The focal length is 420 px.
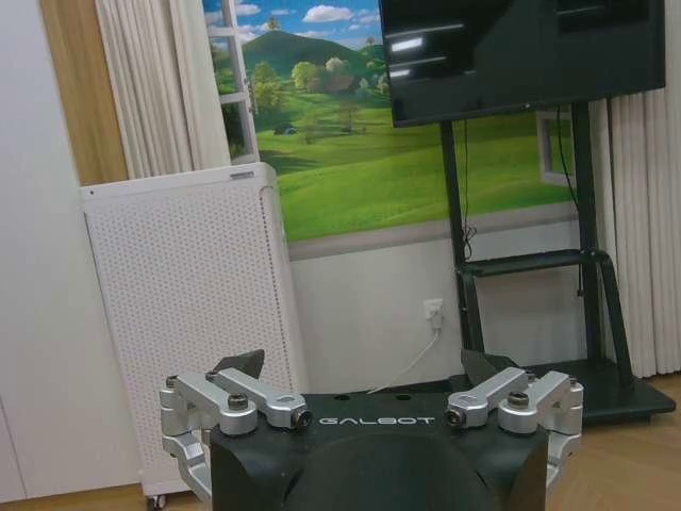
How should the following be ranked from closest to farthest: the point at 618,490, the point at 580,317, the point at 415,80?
1. the point at 618,490
2. the point at 415,80
3. the point at 580,317

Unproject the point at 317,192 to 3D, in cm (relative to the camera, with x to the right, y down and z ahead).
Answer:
(-10.2, -29.0, 175.7)

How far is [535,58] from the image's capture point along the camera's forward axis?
57.44 inches

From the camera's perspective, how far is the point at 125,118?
60.33 inches

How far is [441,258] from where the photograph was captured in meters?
1.810

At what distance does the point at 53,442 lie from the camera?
1.389 metres

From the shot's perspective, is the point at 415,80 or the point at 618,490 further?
the point at 415,80

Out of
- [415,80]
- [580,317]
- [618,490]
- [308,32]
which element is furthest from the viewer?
[580,317]

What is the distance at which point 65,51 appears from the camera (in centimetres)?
126.6

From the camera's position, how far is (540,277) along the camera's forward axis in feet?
5.981

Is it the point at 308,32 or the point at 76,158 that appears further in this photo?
the point at 308,32

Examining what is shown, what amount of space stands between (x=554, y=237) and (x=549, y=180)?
248mm

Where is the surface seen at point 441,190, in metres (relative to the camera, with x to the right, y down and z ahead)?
(0.417, -0.300, 1.760)

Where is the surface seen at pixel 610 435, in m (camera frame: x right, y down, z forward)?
(0.932, 0.606, 1.439)

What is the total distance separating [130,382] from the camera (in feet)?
4.307

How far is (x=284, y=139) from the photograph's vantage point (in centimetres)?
172.2

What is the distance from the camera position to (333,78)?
5.528 feet

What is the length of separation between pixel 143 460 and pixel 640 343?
6.388 ft

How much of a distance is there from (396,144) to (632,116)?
2.970ft

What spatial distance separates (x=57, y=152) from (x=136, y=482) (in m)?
1.109

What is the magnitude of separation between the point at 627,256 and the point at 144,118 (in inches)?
76.92

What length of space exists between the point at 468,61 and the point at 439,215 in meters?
0.601

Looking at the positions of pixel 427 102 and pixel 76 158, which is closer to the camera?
pixel 76 158
